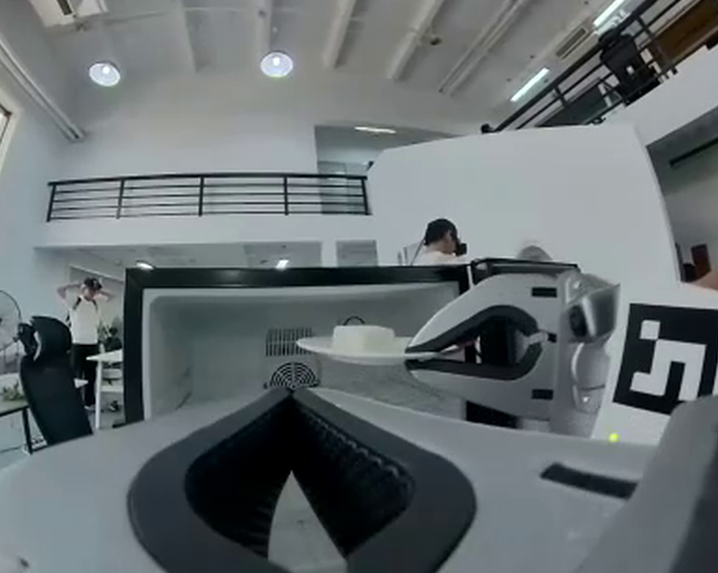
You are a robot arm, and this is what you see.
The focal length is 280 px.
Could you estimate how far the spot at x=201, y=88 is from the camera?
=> 3.666 meters.
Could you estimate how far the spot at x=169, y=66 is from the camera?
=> 3.154 meters.
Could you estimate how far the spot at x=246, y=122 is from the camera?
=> 4.007 meters.
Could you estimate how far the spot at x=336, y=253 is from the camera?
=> 4.563 meters.
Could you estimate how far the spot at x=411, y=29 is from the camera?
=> 3.610 meters.
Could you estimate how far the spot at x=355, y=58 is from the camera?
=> 4.208 meters.
